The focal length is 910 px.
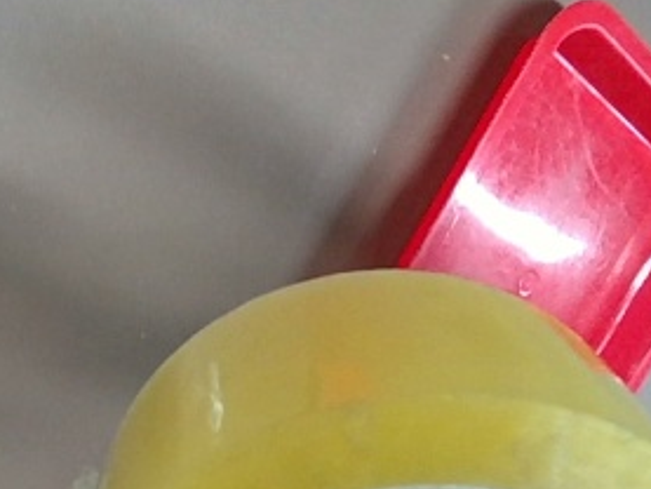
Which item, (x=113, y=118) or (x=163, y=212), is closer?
(x=113, y=118)

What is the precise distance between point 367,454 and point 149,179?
12.28 inches

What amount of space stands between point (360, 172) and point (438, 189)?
0.044 meters

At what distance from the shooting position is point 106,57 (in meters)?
0.376

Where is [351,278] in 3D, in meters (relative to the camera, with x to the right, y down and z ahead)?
(0.004, 0.006, 0.150)

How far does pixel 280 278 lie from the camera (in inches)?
18.74

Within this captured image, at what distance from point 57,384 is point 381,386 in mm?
332

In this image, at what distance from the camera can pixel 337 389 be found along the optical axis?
116mm

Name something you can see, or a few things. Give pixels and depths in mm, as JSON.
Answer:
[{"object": "tape", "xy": [433, 372], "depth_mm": 117}, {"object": "tray", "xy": [600, 184], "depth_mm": 593}]

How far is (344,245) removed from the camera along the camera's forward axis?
1.622ft

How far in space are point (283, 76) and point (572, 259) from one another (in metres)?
0.258

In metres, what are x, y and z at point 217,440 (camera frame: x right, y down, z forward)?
(-0.014, 0.025, 0.116)

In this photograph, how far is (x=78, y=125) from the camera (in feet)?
1.243

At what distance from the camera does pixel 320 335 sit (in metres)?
0.132

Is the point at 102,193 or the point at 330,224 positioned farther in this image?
the point at 330,224

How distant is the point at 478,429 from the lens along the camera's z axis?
0.375ft

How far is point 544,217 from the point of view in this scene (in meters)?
0.573

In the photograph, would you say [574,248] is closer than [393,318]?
No
